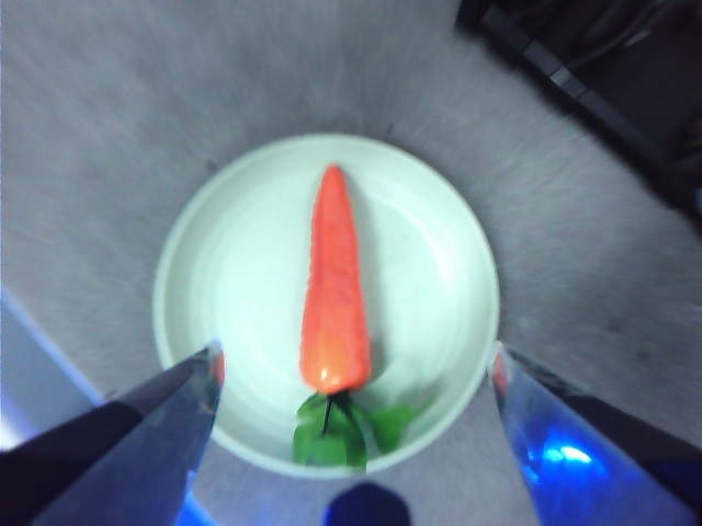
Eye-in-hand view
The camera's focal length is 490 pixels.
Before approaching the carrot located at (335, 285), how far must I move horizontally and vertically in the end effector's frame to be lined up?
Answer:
Left 13mm, down 41mm.
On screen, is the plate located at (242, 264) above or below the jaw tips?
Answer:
Above.
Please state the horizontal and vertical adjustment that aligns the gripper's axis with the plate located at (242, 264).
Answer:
Left 74mm, down 43mm.
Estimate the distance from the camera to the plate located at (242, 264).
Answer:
315mm.
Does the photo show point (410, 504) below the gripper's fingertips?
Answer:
Yes.
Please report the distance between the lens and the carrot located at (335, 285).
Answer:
278mm.
